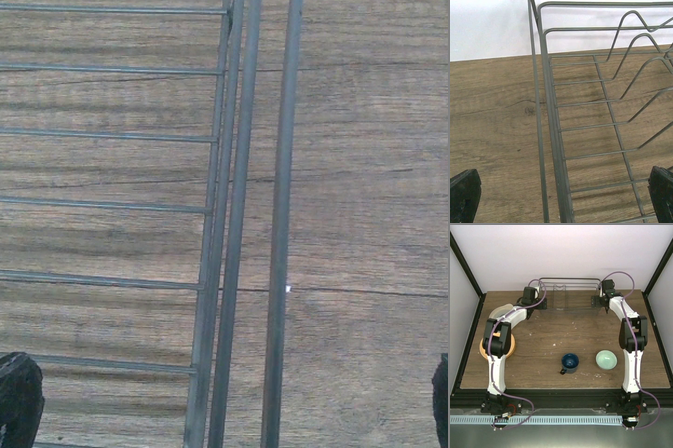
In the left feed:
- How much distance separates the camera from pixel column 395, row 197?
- approx. 19.2 centimetres
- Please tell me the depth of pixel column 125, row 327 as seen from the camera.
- approx. 18.0 centimetres
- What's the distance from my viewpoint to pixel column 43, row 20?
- approx. 21.2 centimetres
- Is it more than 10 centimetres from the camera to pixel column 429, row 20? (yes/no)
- yes
